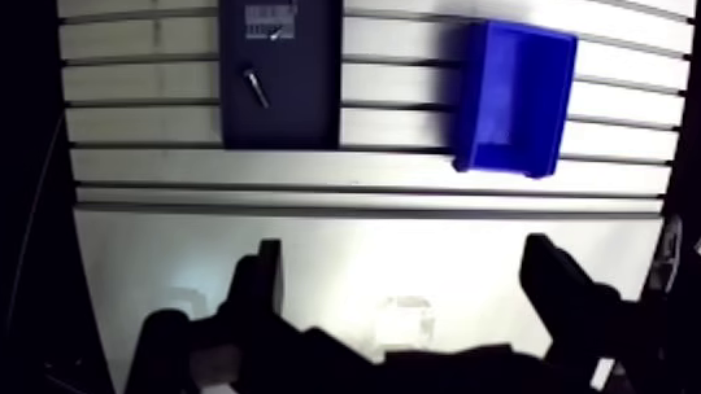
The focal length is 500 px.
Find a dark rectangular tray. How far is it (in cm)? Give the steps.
Position in the image: (281, 112)
Edge pixels: (220, 49), (340, 49)
Size in the image = 340 − 220 = 120 px
Actual size ≈ 12.6 cm
Depth = focal length × actual size / size in the image = 500 × 12.6 / 120 = 52.5 cm
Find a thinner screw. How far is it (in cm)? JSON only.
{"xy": [283, 29], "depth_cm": 50.1}
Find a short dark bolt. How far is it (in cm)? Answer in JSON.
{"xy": [253, 84], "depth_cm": 51.2}
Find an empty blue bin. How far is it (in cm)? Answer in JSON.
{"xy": [514, 96], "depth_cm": 53.2}
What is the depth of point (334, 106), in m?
0.531
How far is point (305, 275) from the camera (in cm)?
60.1
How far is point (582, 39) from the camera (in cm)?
51.3
